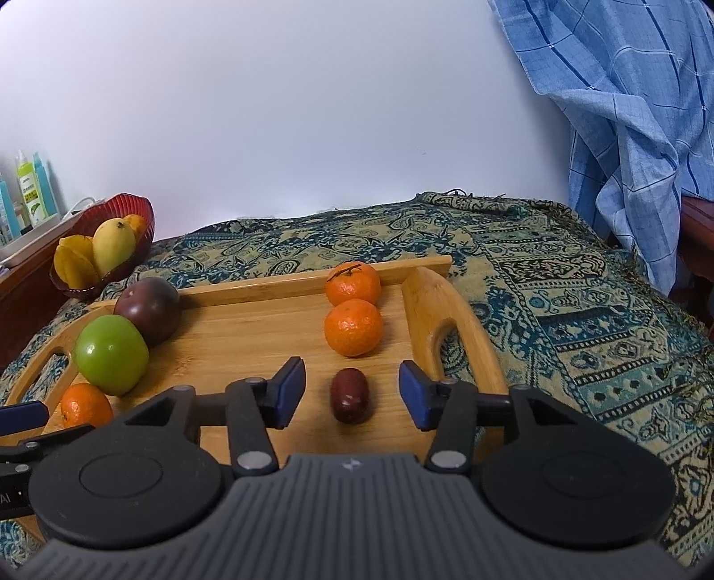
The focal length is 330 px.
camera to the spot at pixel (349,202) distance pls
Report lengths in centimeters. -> about 59.8 cm
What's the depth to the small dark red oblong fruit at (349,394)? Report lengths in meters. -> about 0.160 m
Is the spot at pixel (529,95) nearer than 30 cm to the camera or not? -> no
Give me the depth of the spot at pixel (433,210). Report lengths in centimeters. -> about 45.3 cm
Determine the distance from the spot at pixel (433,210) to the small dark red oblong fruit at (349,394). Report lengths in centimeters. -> about 35.3 cm
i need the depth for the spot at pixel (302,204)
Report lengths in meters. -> about 0.604 m
